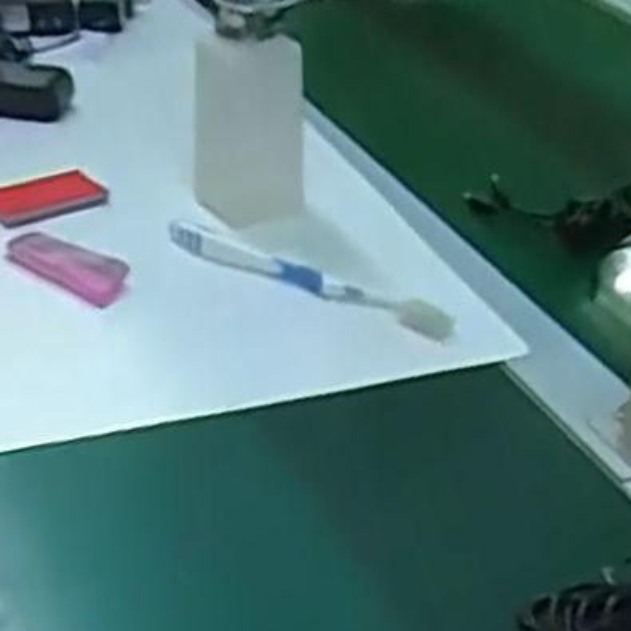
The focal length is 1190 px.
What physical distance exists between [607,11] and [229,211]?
0.820 metres

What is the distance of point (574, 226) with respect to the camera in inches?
30.02

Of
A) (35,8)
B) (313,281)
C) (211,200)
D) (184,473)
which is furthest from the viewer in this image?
(35,8)

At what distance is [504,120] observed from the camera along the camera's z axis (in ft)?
5.226

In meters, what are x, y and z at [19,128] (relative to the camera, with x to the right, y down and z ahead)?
(-0.212, -0.133, 0.879)

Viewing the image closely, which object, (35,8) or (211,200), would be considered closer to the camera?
(211,200)

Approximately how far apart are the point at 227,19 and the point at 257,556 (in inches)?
12.74

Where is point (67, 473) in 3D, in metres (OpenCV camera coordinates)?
(-0.111, 0.071, 0.530)

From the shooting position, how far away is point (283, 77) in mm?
740

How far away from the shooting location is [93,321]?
2.448ft

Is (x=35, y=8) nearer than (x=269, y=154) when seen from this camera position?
No

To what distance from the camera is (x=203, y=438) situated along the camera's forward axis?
0.552 m

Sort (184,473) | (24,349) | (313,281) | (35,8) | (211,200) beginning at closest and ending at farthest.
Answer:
(184,473)
(313,281)
(24,349)
(211,200)
(35,8)

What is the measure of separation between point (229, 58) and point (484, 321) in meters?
0.220

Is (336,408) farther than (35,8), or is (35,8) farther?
(35,8)

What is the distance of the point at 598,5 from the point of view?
4.782 feet

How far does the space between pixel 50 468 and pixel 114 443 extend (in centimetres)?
3.1

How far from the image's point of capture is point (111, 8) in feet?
3.391

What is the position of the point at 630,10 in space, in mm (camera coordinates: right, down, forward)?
(376, -362, 1464)

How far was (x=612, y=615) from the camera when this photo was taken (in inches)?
17.47

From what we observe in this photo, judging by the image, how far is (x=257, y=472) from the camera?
549mm

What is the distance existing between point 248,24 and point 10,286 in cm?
20.2

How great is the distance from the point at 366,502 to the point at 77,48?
568mm
